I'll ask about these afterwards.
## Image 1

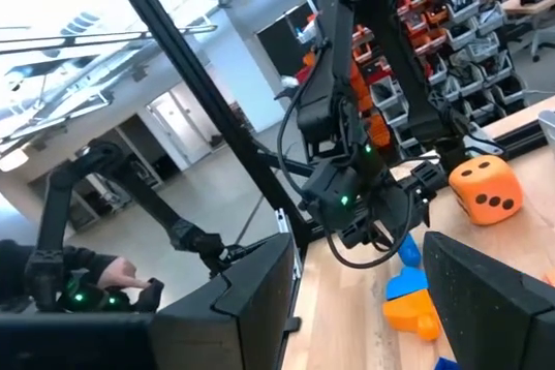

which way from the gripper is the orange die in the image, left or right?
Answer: right
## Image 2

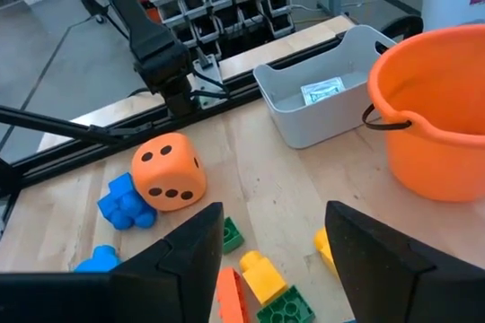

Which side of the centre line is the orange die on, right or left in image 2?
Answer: left
